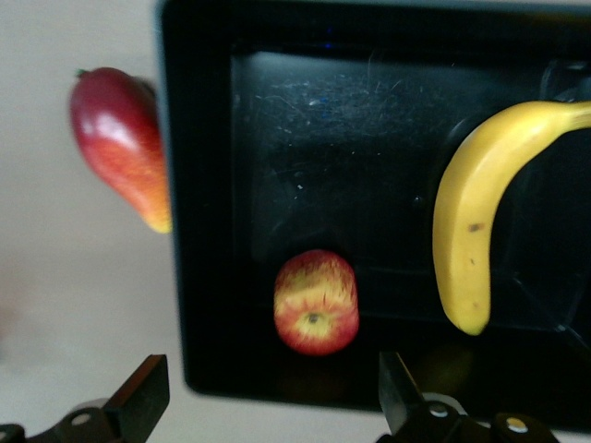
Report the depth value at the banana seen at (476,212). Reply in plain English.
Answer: The banana seen at (476,212) is at a depth of 24.7 centimetres.
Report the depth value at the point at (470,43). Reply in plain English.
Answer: The point at (470,43) is at a depth of 22.2 centimetres.
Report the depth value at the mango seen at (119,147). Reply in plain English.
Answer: The mango seen at (119,147) is at a depth of 23.0 centimetres.
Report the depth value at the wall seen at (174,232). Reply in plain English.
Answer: The wall seen at (174,232) is at a depth of 20.4 centimetres.
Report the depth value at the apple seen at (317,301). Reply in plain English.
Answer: The apple seen at (317,301) is at a depth of 25.1 centimetres.
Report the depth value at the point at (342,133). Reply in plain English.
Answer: The point at (342,133) is at a depth of 27.0 centimetres.
